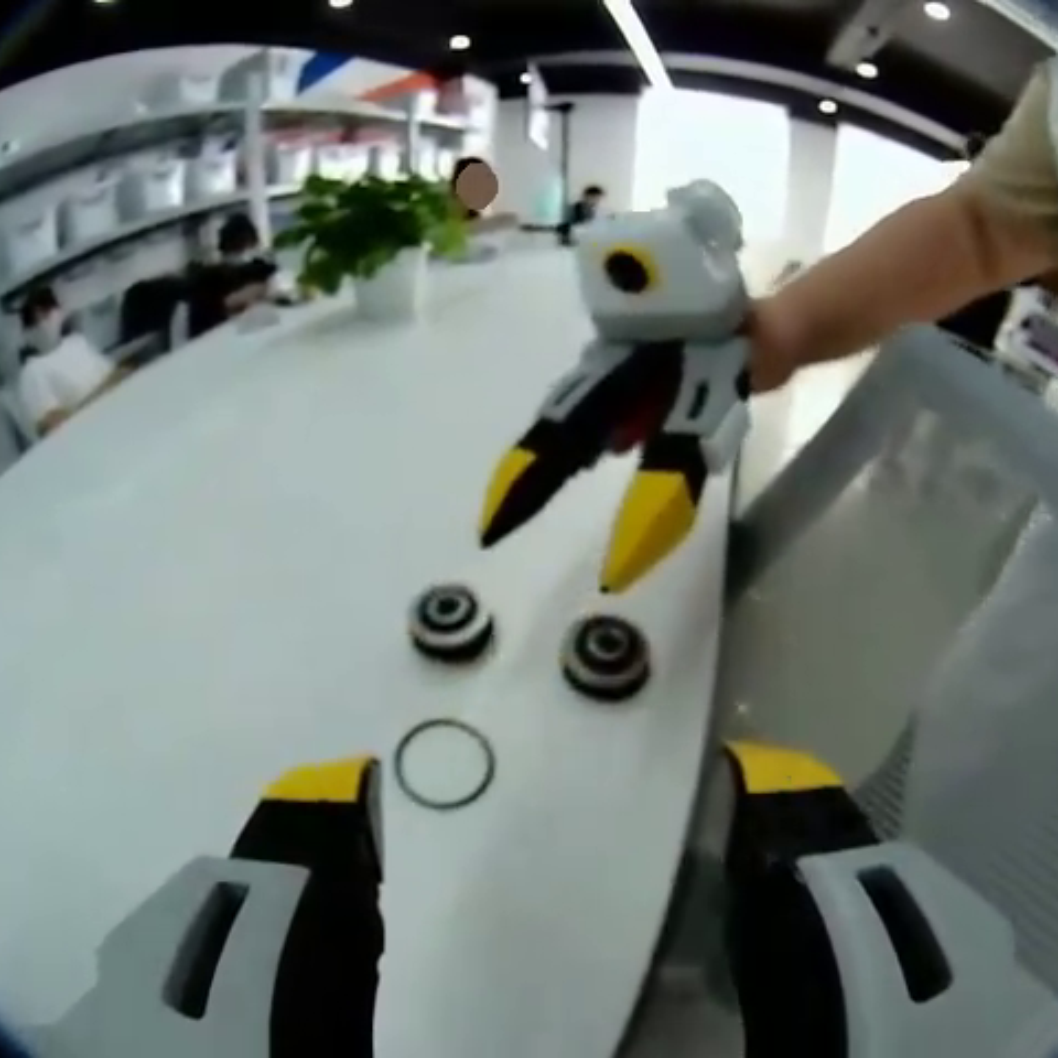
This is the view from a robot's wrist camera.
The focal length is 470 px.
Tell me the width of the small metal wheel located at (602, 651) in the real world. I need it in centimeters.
I'd say 4.0cm.

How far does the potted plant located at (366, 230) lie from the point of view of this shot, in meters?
The camera is 0.609m from the potted plant located at (366, 230).

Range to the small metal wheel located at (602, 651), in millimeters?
I'd say 210mm.

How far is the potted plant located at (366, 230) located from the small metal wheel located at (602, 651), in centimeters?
About 76.0cm, straight-line.

